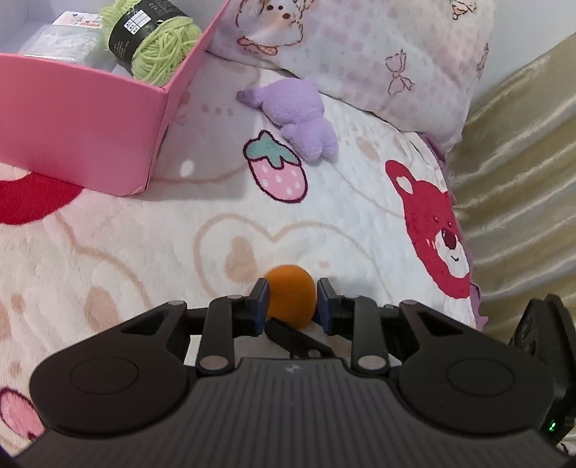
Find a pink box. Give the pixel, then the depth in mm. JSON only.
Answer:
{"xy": [90, 119], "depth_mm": 97}

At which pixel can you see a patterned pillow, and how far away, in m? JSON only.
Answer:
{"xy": [378, 54], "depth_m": 0.317}

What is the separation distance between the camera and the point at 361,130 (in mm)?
362

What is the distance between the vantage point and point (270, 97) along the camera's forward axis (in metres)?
0.253

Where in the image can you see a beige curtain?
(522, 180)

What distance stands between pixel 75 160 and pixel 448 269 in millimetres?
437

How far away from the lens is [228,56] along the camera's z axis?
272 millimetres

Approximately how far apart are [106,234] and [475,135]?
92.9 centimetres

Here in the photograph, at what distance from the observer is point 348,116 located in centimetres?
35.7

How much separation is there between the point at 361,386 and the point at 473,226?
0.789 metres

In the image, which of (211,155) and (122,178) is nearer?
(122,178)

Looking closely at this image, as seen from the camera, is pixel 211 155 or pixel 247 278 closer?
pixel 247 278

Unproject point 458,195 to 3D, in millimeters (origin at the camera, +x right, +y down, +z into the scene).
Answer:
(541, -87, 747)

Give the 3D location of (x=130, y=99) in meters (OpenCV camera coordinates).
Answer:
(-0.069, -0.053, 0.092)

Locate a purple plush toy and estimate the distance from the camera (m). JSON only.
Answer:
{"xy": [299, 115], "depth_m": 0.258}

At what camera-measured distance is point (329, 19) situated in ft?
0.905

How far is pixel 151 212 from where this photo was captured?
17.2cm

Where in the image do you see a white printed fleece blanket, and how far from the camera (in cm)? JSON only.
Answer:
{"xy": [144, 234], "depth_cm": 16.3}

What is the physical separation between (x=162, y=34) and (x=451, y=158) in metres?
0.873

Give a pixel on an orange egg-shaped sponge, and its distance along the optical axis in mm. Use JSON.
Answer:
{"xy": [292, 297], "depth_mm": 159}

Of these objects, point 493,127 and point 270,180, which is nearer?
point 270,180

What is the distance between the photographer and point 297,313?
0.160m

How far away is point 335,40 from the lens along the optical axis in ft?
0.969
